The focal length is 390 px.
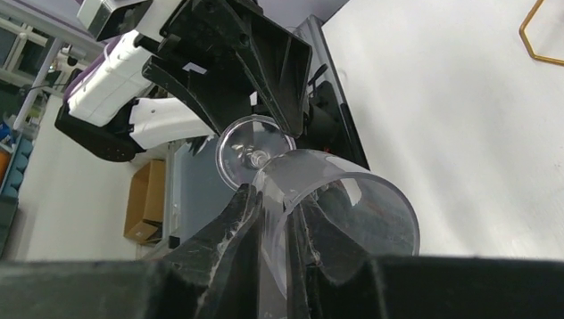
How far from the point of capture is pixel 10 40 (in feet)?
8.019

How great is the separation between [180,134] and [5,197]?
200.2 centimetres

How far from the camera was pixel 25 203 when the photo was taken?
217.7 centimetres

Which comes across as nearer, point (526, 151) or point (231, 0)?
point (231, 0)

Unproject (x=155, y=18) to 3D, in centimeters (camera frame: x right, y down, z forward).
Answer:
(-9.6, -10.8, 28.7)

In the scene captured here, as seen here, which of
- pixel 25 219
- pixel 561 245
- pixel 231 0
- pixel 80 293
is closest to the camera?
pixel 80 293

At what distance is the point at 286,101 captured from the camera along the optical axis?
28.9 centimetres

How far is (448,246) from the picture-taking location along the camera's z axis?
42.9cm

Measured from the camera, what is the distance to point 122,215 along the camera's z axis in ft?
8.393

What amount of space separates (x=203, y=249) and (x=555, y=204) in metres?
0.396

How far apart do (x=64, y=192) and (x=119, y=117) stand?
84.40 inches

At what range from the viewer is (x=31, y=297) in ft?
0.105

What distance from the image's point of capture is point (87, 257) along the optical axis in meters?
2.255

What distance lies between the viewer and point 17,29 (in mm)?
2332

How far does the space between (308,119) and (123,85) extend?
252mm

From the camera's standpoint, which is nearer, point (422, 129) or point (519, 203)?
point (519, 203)

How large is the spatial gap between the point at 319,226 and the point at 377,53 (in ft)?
1.850

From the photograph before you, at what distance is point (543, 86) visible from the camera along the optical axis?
15.87 inches

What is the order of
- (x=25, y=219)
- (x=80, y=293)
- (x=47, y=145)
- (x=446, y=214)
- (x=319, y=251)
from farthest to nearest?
(x=47, y=145) → (x=25, y=219) → (x=446, y=214) → (x=319, y=251) → (x=80, y=293)

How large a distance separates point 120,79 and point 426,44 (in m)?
0.414

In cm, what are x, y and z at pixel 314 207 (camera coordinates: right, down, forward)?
(0.9, 1.4, 11.2)

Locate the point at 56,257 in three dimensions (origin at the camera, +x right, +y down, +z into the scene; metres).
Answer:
(-1.249, 0.541, 2.142)

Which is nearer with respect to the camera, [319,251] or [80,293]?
[80,293]
